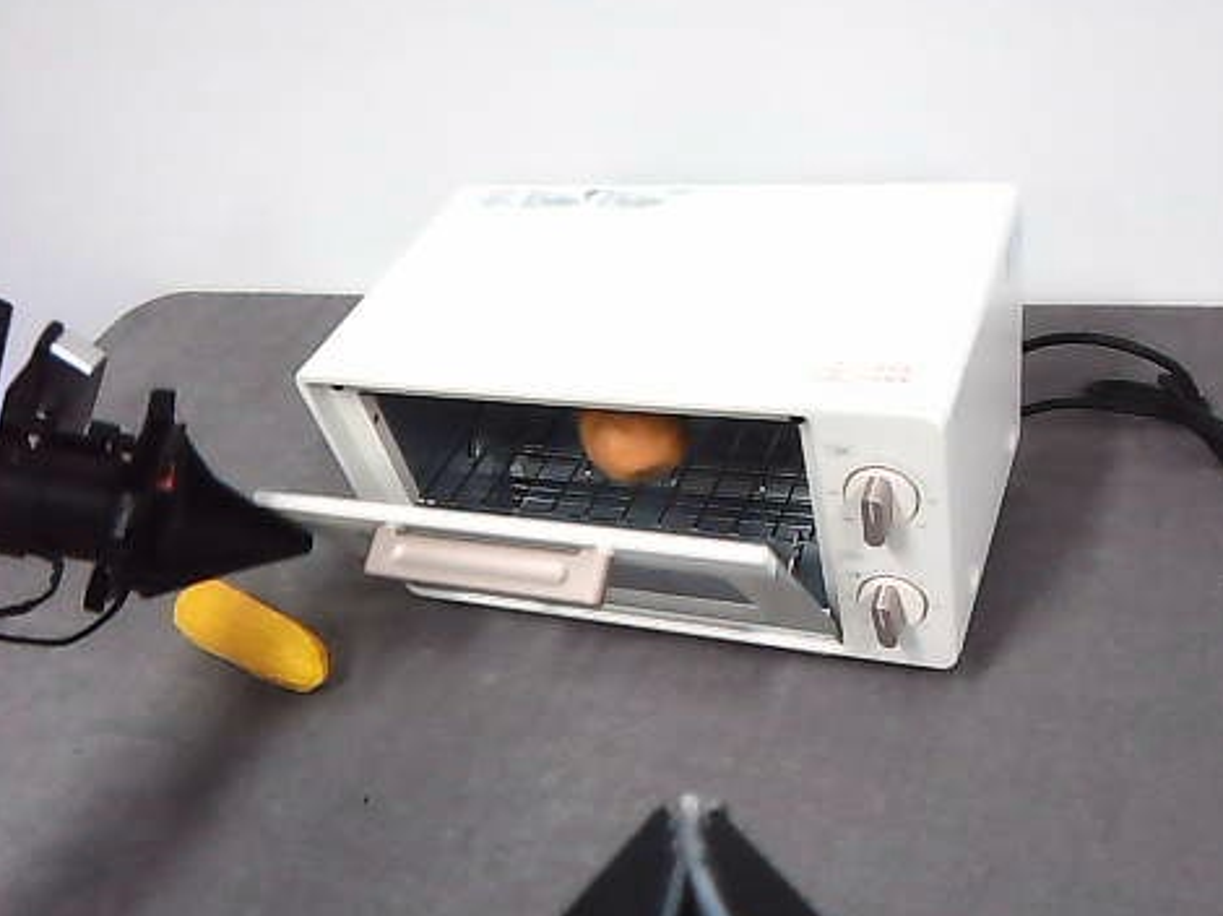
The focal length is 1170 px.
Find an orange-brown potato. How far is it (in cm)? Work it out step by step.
Pixel: (628, 443)
Edges: (584, 444), (686, 450)
Apparent size = √((686 − 584)² + (450 − 444)²) = 102 px
True size ≈ 5.6 cm
Depth = focal length × true size / apparent size = 1170 × 5.6 / 102 = 64.2 cm
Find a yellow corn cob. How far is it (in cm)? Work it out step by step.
Pixel: (227, 623)
Edges: (237, 665), (268, 608)
Apparent size = √((268 − 237)² + (665 − 608)²) = 65 px
True size ≈ 4.1 cm
Depth = focal length × true size / apparent size = 1170 × 4.1 / 65 = 73.8 cm
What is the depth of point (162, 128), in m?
1.033
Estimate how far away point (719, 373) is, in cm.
57.3
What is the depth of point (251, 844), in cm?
68.9
